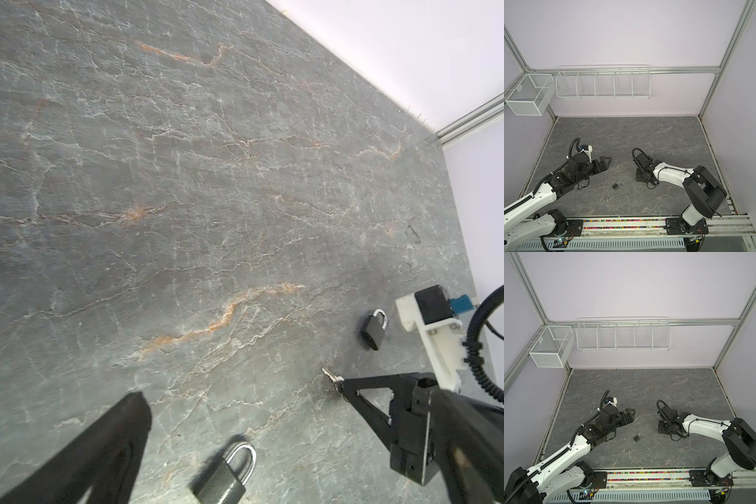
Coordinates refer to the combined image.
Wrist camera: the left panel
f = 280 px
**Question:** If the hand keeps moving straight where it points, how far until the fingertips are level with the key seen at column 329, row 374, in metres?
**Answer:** Approx. 0.162m.

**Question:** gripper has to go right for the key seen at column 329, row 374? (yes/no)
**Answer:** Yes.

